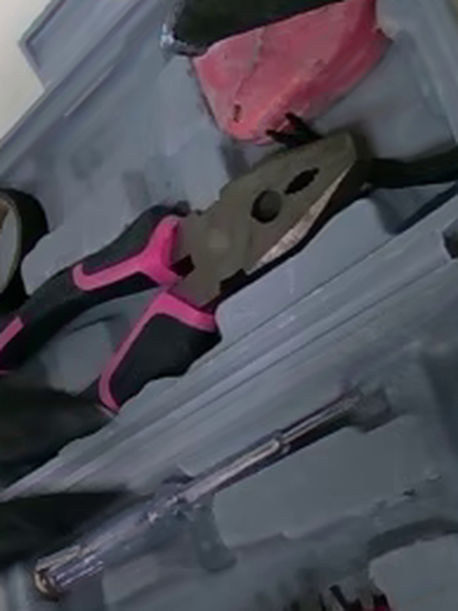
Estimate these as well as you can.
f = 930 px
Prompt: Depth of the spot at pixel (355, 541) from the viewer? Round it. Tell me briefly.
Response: Roughly 21 centimeters.

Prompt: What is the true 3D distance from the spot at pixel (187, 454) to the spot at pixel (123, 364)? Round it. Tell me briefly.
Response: Straight line: 3 centimeters.

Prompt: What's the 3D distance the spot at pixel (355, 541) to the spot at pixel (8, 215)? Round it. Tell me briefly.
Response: ~17 centimeters

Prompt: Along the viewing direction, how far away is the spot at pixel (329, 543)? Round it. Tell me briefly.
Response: Estimated at 22 centimeters.

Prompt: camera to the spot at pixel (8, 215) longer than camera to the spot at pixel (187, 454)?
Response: yes

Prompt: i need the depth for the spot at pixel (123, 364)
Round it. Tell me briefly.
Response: About 26 centimeters.

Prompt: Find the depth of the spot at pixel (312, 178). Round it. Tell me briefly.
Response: Around 24 centimeters.

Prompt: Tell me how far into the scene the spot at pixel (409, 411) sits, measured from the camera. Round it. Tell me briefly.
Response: Somewhere near 21 centimeters.

